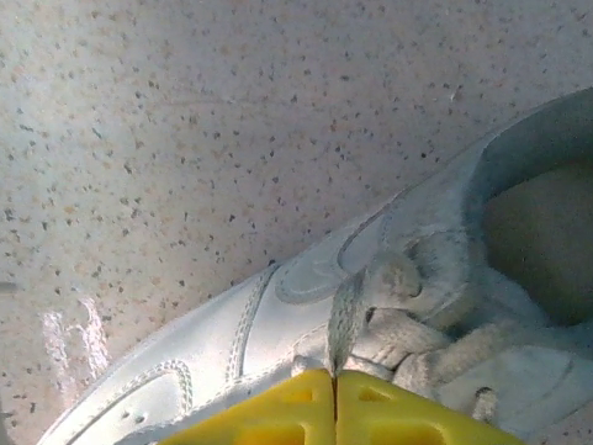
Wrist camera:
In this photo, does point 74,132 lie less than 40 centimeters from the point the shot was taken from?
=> yes
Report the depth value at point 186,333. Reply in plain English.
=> Approximately 16.6 centimeters.
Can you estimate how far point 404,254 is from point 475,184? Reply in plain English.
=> 2.8 centimeters
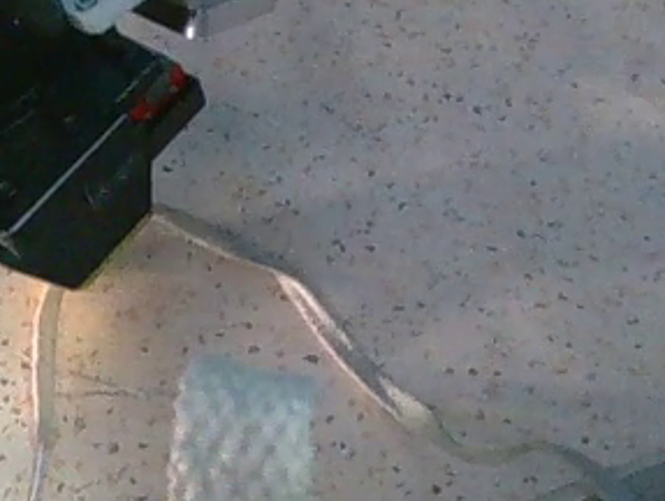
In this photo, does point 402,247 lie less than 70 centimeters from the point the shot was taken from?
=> yes
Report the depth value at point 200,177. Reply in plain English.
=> Approximately 32.7 centimeters.
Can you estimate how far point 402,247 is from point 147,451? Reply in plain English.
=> 10.7 centimeters
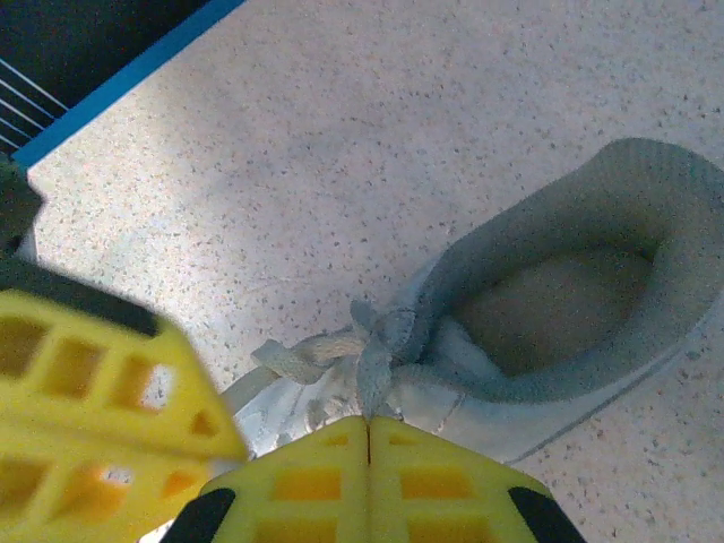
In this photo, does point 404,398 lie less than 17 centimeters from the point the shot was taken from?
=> yes
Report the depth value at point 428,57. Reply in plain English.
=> Approximately 31.7 centimeters.
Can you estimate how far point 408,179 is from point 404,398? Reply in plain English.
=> 18.8 centimeters
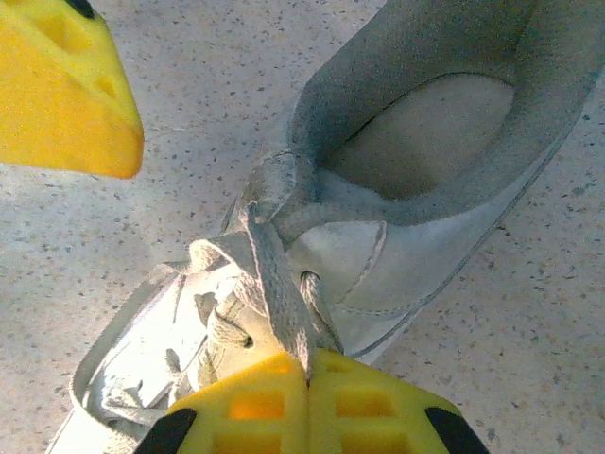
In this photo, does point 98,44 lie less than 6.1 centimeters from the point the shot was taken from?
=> no
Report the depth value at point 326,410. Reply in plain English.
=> Approximately 6.3 centimeters.
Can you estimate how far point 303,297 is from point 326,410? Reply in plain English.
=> 2.7 centimeters
